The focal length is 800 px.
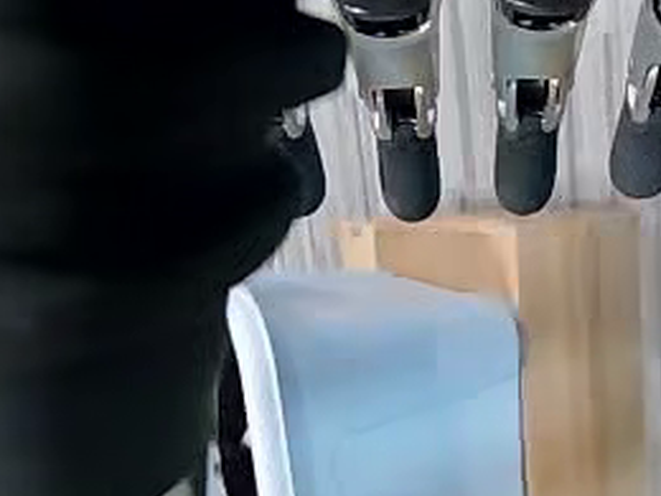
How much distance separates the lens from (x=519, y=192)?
185 millimetres

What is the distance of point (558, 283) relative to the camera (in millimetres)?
661

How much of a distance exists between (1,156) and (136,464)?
2.5 cm

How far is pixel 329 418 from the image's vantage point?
1.813 ft

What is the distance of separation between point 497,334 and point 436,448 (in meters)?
0.105

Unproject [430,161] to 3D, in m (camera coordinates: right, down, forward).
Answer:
(0.022, -0.019, 0.180)

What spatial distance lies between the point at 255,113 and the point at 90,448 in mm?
27

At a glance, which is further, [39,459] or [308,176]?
[308,176]

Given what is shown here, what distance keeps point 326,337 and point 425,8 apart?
446 mm

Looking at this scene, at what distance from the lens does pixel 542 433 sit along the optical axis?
2.219 ft

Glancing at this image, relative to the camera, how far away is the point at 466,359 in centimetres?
62.1

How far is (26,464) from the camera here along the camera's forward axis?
60 mm

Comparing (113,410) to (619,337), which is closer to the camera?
(113,410)

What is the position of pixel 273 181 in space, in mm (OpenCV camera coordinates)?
(-4, -5, 65)

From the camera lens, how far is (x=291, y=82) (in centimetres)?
6.4

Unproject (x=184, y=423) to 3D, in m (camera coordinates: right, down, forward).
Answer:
(-0.011, 0.014, 0.066)

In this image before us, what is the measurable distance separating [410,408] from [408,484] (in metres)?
0.061

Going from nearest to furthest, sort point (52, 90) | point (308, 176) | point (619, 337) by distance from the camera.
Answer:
point (52, 90) < point (308, 176) < point (619, 337)

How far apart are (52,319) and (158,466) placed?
0.052ft

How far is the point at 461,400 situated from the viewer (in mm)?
622

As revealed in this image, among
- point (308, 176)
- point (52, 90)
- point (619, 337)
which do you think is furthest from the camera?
point (619, 337)

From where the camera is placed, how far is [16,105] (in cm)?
5.2

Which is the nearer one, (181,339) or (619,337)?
(181,339)
